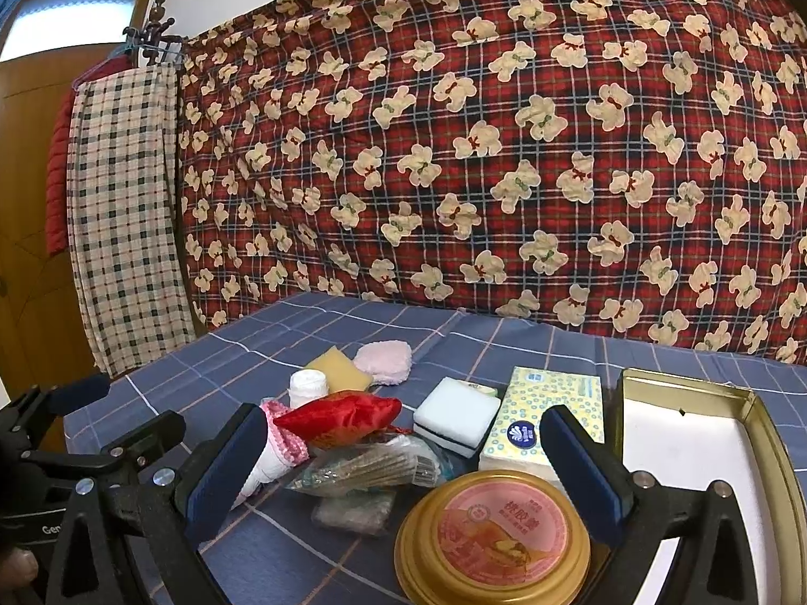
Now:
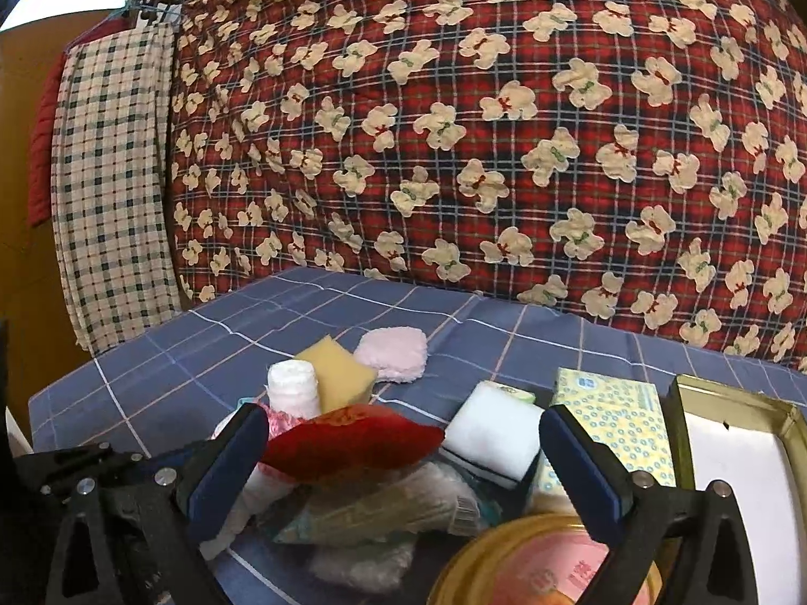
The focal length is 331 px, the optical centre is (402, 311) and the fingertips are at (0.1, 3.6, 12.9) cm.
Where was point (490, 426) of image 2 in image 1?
[449, 409]
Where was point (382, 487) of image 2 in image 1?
[364, 450]
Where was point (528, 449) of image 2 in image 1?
[481, 426]
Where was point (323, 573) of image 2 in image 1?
[325, 518]
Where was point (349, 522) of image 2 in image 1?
[340, 476]
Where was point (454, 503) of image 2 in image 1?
[416, 461]
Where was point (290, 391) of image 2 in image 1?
[309, 394]
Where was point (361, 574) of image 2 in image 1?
[352, 517]
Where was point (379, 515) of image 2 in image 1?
[361, 472]
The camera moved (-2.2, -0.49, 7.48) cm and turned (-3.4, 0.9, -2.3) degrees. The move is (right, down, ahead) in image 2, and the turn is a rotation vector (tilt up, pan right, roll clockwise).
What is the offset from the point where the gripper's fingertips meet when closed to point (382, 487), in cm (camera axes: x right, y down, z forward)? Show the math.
Match in image 1: (364, 450)
Lens distortion: too large to triangulate
Depth ≈ 14.9 cm
Right of the camera ≈ -1.0 cm
Down from the camera ≈ 8.8 cm
Offset = (right, down, depth) - fingertips = (-1.0, 8.8, 14.9) - (0.1, 3.6, 12.9) = (-1.1, 5.2, 2.0) cm
Between the fingers? no
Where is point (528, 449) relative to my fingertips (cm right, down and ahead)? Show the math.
Match in image 1: (481, 426)
Lens distortion: too large to triangulate
Depth ≈ 17.6 cm
Right of the camera ≈ 7.6 cm
Down from the camera ≈ 8.3 cm
Offset = (right, down, depth) - fingertips = (7.6, 8.3, 17.6) - (0.1, 3.6, 12.9) = (7.5, 4.7, 4.7) cm
Between the fingers? no
